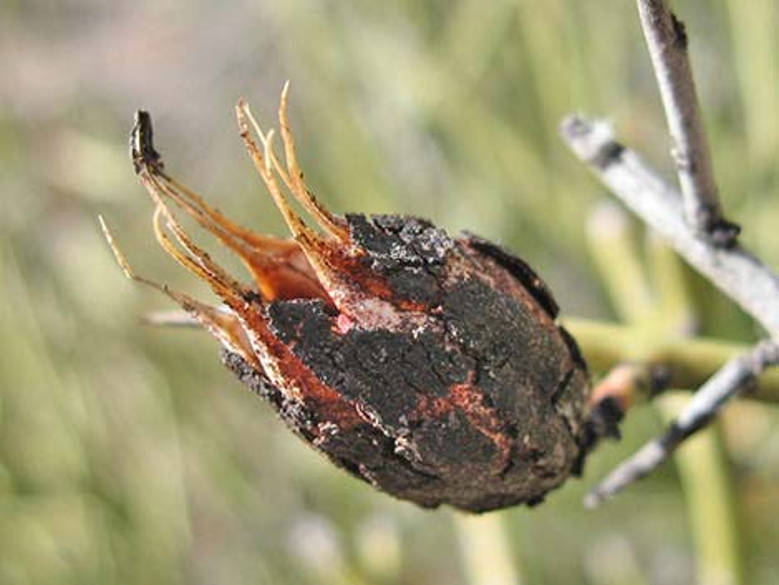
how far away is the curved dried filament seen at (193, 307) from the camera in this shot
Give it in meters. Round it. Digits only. 0.06
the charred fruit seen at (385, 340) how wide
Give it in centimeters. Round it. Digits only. 1
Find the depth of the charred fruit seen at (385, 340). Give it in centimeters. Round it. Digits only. 6
